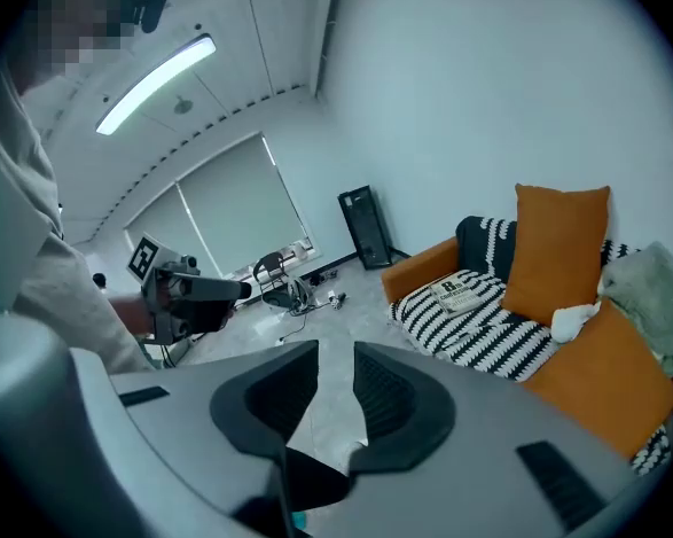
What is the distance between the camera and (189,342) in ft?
7.678

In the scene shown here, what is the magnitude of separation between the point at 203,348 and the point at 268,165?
116.87 inches

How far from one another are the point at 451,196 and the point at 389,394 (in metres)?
1.293

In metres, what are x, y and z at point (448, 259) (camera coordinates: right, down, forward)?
(0.699, -0.052, 0.969)

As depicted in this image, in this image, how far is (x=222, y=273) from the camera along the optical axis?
2801mm

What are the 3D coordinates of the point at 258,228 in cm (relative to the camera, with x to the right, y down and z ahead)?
(-127.9, -64.9, 266.6)

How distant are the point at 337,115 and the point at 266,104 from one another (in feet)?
4.080

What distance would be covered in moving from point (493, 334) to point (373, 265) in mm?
1780

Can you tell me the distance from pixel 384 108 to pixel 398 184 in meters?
0.701

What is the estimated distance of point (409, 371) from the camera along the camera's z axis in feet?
0.230

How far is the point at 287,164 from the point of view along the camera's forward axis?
236.8 cm

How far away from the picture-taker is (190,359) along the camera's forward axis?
1.937 meters

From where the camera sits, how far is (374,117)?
1.306 metres

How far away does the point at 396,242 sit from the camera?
2119 mm

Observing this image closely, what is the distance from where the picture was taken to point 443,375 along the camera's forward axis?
63 millimetres

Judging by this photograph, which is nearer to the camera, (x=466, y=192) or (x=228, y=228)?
(x=466, y=192)

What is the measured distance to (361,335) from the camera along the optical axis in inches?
53.42

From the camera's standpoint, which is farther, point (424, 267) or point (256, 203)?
point (256, 203)

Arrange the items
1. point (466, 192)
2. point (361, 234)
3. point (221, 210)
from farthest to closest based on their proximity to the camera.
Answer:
point (221, 210), point (361, 234), point (466, 192)

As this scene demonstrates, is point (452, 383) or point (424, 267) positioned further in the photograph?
point (424, 267)

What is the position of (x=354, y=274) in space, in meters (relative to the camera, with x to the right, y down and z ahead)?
(0.247, 0.078, 2.335)

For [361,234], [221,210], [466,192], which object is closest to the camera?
[466,192]

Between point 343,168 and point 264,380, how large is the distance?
2.886 meters
